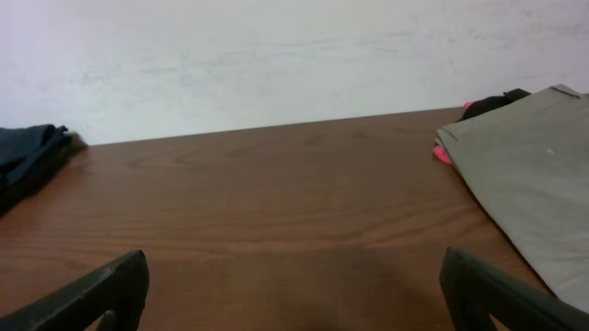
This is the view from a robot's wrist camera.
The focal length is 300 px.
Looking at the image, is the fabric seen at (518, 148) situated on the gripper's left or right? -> right
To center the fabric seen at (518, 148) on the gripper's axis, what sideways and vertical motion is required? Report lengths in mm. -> Move 303 millimetres right and 75 millimetres down.
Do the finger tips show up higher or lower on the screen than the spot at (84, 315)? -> The finger tips are higher in the shot.
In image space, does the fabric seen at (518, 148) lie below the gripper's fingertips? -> No.
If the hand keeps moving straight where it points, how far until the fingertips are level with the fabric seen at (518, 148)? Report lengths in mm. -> The fabric seen at (518, 148) is 301 millimetres ahead.
